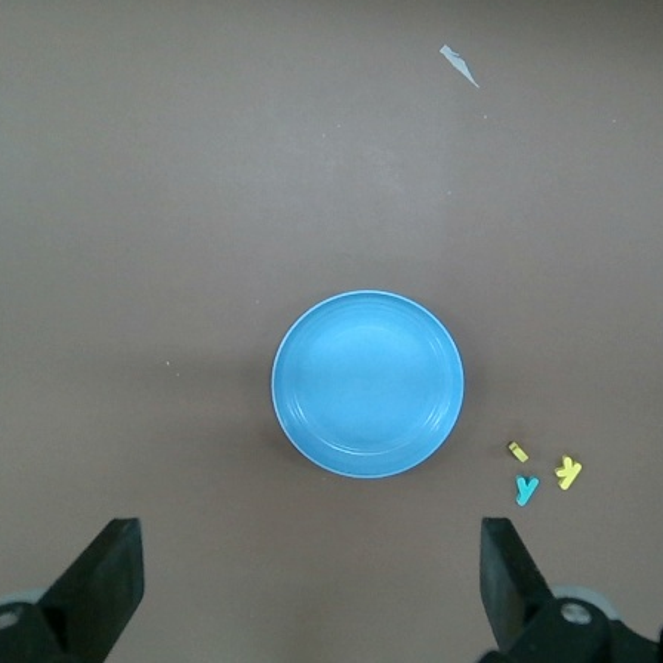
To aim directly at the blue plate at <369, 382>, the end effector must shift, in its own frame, down.
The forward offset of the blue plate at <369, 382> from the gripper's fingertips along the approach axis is 17.5 inches.
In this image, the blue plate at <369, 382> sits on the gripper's right.
